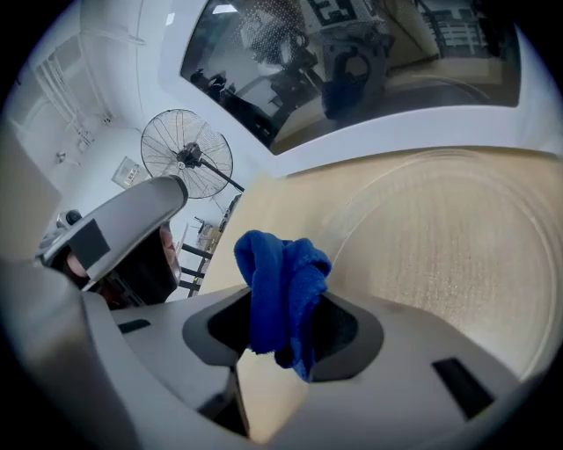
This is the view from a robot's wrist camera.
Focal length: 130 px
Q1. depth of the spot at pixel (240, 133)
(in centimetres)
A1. 15.7 cm

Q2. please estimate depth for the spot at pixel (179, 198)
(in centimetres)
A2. 7.1 cm

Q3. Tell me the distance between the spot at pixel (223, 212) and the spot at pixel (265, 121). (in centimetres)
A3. 255.5 cm

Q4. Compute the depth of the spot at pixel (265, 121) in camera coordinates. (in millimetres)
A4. 133 mm

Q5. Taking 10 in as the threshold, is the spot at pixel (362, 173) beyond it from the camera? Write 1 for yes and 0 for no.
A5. 0

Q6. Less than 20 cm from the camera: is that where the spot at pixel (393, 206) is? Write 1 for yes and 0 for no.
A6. 1

